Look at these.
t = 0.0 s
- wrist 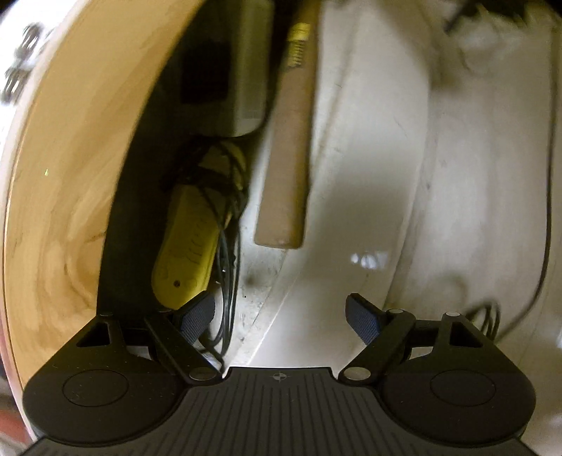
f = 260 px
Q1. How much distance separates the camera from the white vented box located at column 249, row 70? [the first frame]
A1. ~187 mm

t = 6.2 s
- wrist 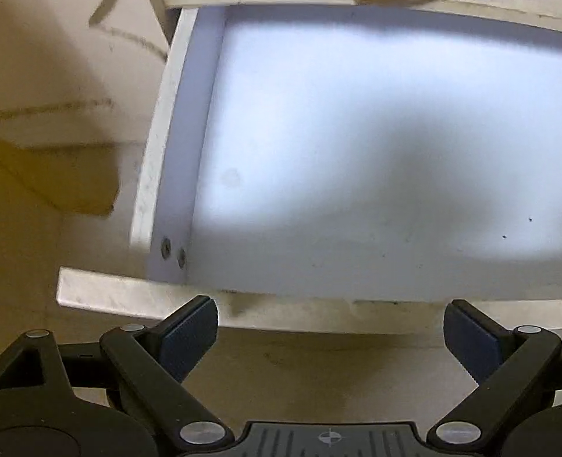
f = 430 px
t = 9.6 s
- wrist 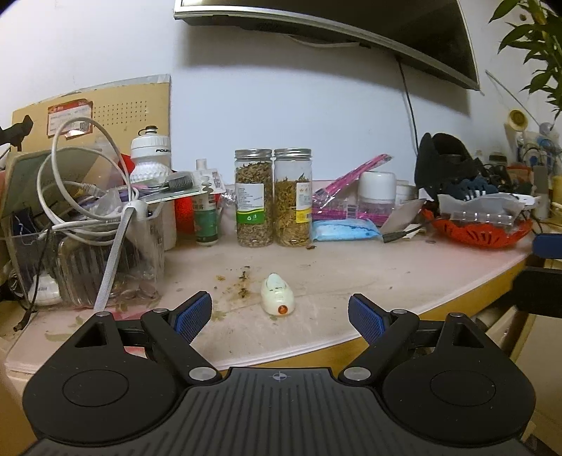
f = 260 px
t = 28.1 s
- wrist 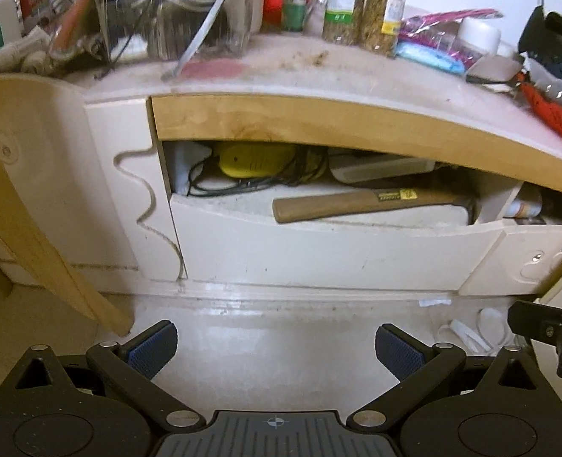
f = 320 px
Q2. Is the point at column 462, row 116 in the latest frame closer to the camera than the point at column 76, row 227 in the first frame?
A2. nope

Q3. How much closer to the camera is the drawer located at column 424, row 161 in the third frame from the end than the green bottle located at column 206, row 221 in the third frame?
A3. 109 mm

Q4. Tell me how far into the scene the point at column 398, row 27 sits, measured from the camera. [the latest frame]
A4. ~388 mm

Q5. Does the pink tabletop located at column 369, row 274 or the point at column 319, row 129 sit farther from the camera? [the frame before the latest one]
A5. the point at column 319, row 129

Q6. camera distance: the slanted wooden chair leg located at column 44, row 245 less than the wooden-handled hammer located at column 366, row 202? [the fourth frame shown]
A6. yep

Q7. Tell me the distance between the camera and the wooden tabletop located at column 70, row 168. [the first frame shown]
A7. ~76 mm

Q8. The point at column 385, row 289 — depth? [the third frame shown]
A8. ~257 mm

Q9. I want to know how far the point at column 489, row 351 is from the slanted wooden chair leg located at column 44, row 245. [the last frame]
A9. ~699 mm

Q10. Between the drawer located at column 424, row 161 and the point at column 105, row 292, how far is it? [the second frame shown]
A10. ~229 mm

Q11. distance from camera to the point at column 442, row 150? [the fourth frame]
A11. ~298 mm

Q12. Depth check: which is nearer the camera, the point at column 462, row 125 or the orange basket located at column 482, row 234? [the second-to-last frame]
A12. the orange basket located at column 482, row 234

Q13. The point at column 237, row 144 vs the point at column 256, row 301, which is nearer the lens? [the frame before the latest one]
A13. the point at column 256, row 301

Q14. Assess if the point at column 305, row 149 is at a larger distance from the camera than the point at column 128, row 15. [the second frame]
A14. yep

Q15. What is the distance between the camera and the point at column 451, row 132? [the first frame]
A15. ~201 mm

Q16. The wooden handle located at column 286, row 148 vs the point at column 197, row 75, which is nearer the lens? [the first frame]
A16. the wooden handle located at column 286, row 148

